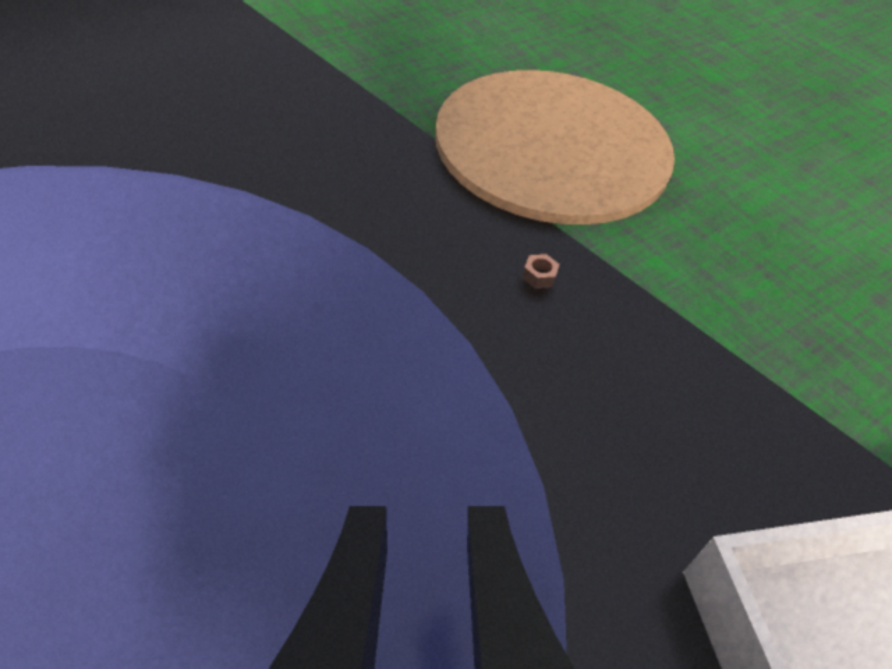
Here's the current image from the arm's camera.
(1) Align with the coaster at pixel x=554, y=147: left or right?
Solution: Right
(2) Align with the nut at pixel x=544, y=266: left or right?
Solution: Right
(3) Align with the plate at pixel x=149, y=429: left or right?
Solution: Left
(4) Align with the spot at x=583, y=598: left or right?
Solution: Right
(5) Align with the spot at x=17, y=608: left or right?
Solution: Left
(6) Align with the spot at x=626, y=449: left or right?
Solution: Right
